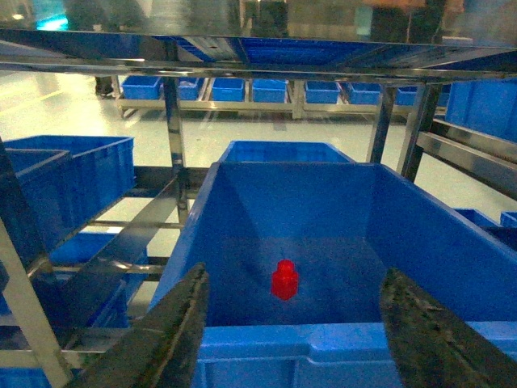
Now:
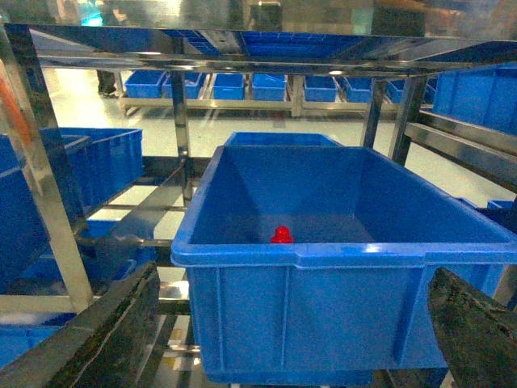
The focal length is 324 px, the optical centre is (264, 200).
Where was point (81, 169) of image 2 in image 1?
[59, 188]
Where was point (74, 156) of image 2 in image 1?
[51, 174]
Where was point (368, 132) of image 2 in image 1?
[377, 143]
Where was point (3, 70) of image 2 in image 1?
out of view
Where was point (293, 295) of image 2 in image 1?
out of view
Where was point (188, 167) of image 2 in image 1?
[183, 178]
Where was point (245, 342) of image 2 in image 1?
out of view
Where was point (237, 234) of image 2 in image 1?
[234, 263]
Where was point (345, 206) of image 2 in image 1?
[354, 228]
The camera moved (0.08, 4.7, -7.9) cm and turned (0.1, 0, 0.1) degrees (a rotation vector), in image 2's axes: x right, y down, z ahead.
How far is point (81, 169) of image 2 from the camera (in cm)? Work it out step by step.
In image 1: (59, 188)
Lens distortion: small
With the camera's turn undone = (59, 188) rotated by (-0.1, 0, -0.1) degrees = (59, 189)
Disparity in x = 59 - 81 = -22 px
Pixels from centre = 59 - 264 = -205 px
Depth = (focal length * move right - pixels from centre * move ahead) / disparity = (324 * 0.08 - (-205) * (-7.9)) / (-22) = (25.92 - 1619.5) / (-22) = -1593.58 / (-22) = 72.4 cm
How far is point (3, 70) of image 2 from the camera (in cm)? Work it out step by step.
In image 1: out of view, so can't triangulate
Estimated depth ≈ 33.1 cm
